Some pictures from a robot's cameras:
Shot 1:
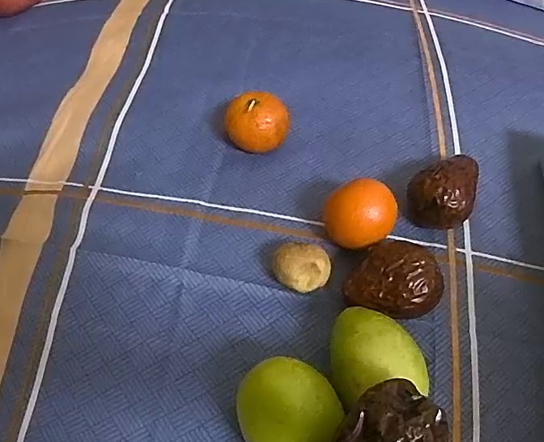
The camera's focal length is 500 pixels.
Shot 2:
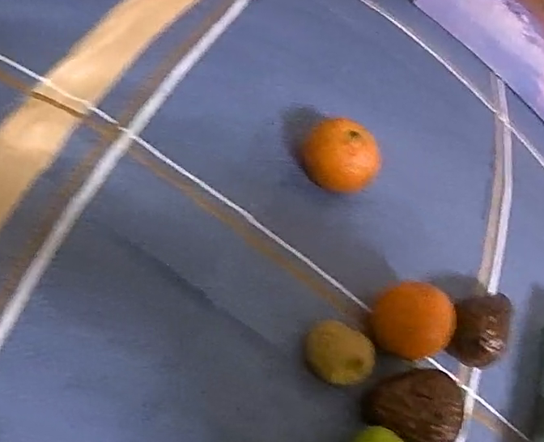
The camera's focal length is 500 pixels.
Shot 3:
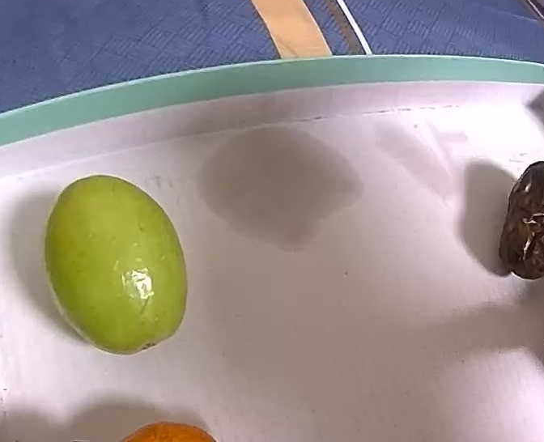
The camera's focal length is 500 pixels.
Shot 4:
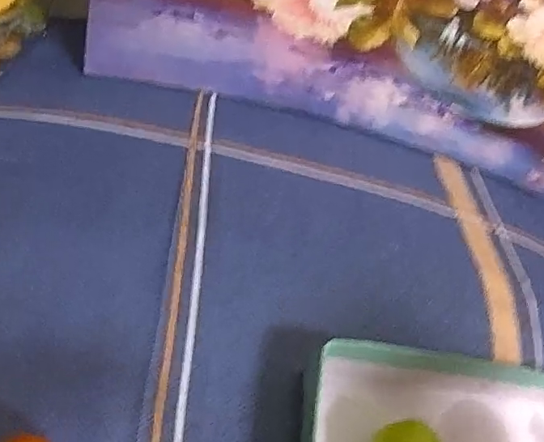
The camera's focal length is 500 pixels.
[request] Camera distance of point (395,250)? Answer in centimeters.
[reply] 31.5
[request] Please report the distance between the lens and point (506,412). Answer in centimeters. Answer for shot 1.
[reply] 19.8
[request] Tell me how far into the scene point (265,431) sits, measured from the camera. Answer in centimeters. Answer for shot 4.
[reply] 21.3
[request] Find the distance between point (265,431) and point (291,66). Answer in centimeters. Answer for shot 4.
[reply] 26.5
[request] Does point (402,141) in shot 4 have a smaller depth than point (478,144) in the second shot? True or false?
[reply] false
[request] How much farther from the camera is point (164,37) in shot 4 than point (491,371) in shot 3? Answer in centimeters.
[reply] 18.1
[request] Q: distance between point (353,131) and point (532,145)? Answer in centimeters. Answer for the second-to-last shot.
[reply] 10.6
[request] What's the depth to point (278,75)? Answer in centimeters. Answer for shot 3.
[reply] 18.1
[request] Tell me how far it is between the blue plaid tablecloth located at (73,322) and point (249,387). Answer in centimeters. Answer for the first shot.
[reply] 9.5
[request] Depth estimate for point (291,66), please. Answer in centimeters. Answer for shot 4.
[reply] 36.8
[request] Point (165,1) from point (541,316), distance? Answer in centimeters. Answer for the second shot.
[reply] 28.4
